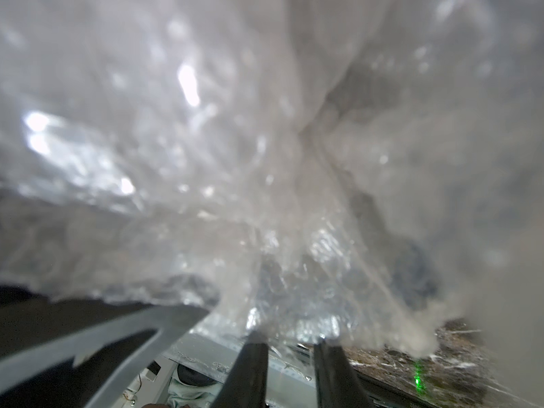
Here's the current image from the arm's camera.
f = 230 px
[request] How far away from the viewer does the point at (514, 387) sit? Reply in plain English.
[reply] The depth of the point at (514, 387) is 17.2 centimetres.
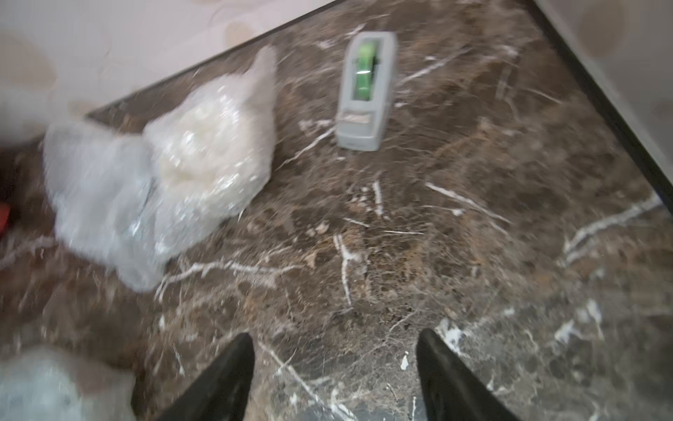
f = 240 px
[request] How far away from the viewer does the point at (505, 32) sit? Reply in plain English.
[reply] The depth of the point at (505, 32) is 28.2 centimetres.
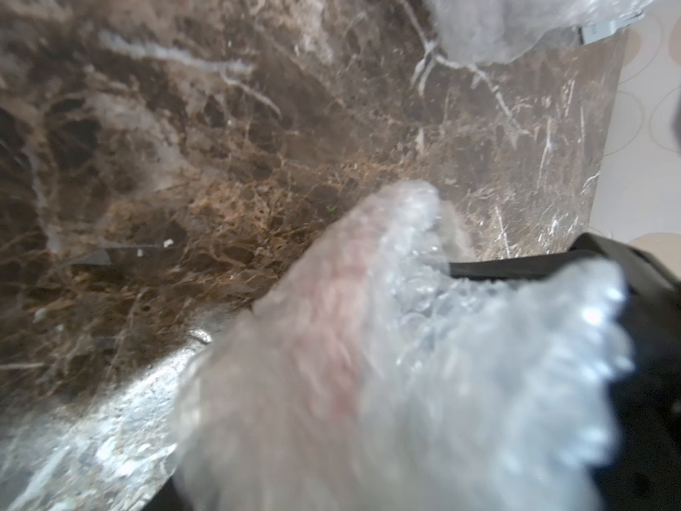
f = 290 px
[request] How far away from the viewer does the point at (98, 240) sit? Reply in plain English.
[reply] The depth of the point at (98, 240) is 8.5 centimetres.
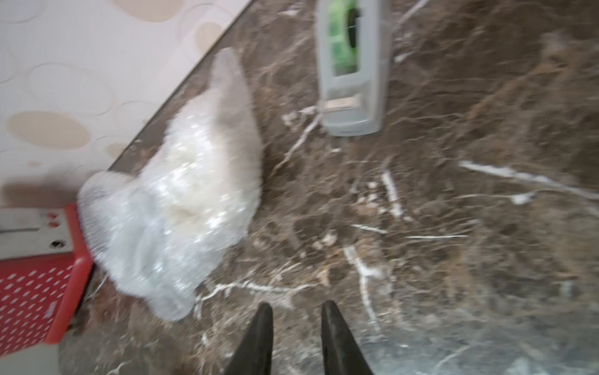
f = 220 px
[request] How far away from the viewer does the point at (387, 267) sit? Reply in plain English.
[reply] The depth of the point at (387, 267) is 18.9 centimetres.
